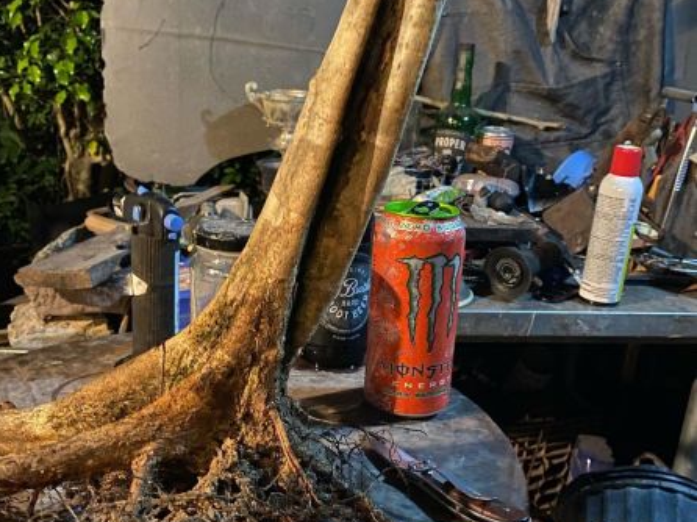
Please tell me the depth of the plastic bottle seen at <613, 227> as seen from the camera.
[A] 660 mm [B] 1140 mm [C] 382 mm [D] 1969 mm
[B] 1140 mm
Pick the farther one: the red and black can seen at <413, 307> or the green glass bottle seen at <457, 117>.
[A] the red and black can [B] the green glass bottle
[B] the green glass bottle
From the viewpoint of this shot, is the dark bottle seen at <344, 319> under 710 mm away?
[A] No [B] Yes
[A] No
